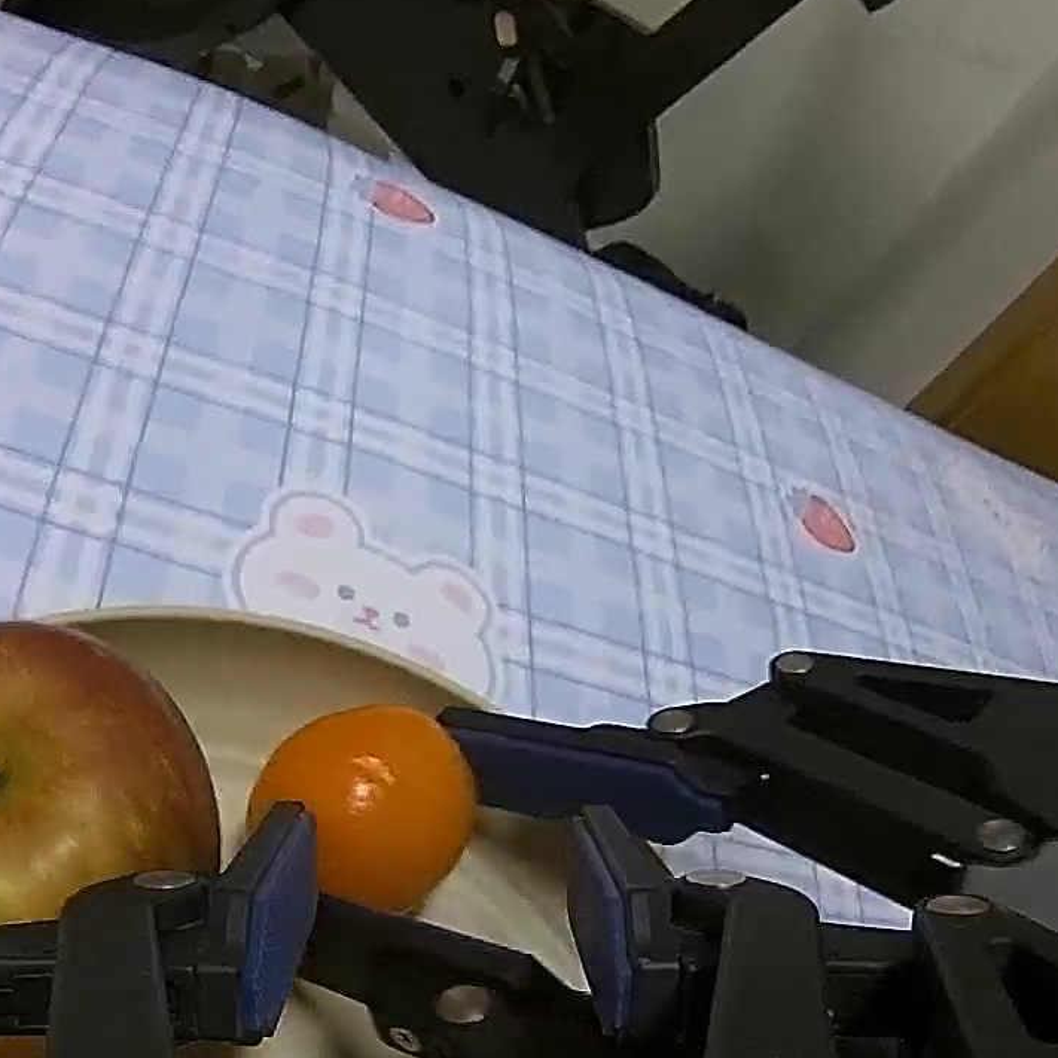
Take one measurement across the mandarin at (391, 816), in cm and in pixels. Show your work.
True span ≈ 3.3 cm
Edge pixels: (294, 732), (452, 868)
Span in pixels = √((452 − 294)² + (868 − 732)²) = 208 px
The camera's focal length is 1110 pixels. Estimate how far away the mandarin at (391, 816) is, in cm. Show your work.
Depth = focal length × true span / span in pixels = 1110 × 3.3 / 208 = 17.6 cm
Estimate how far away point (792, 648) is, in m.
0.29
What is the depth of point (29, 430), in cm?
21.8
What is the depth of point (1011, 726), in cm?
16.7
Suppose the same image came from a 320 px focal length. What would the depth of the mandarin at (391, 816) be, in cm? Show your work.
Depth = focal length × true span / span in pixels = 320 × 3.3 / 208 = 5.1 cm
